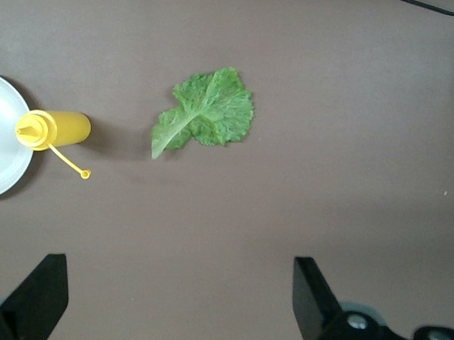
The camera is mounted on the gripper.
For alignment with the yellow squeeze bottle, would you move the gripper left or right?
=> Left.
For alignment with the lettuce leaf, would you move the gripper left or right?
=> Right.
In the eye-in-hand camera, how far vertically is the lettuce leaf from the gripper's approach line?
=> Up: 30 millimeters.
